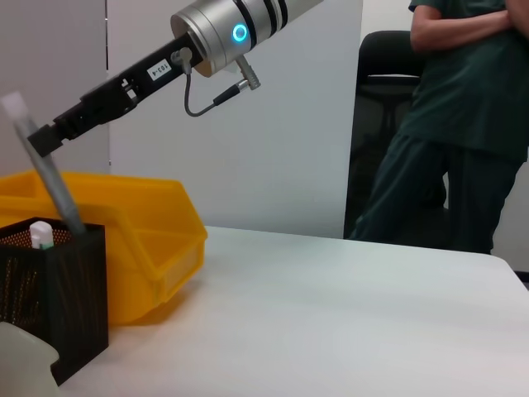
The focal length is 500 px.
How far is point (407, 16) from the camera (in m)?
2.310
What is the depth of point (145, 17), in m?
0.788
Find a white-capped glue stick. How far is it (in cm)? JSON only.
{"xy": [40, 233], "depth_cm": 35.8}
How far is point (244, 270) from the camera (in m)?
0.633
